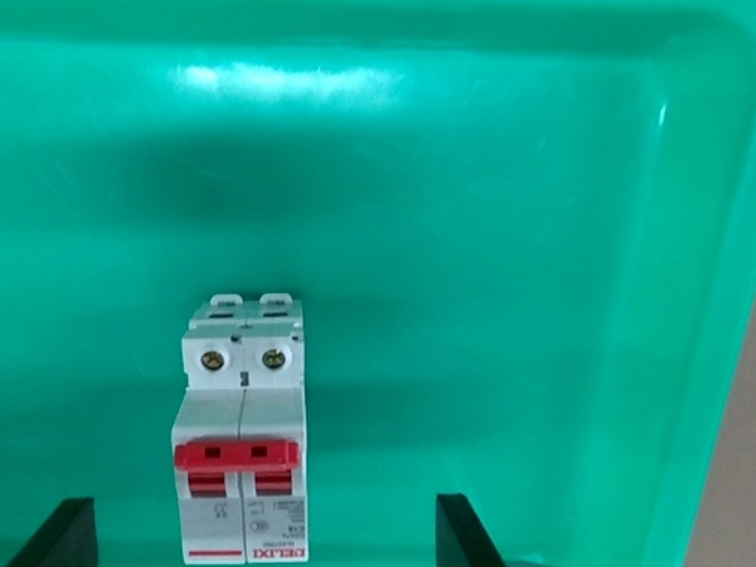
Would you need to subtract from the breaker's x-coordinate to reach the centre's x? no
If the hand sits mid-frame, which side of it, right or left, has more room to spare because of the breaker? right
